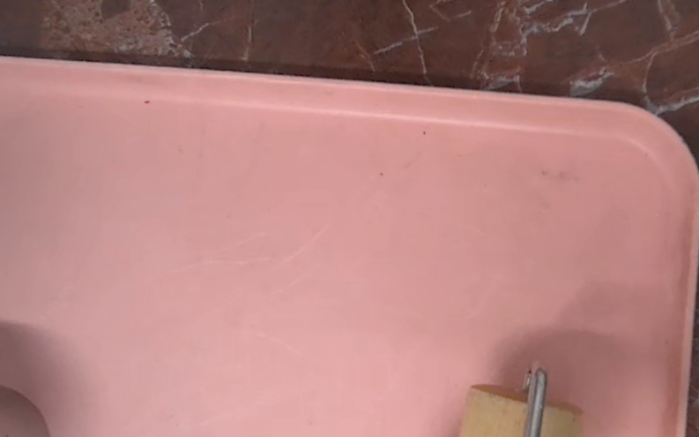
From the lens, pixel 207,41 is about 12 inches away.
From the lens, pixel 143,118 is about 12 inches away.
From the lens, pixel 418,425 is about 9 inches away.
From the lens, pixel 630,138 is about 8 inches away.
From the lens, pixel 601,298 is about 8 inches away.
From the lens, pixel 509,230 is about 9 inches away.
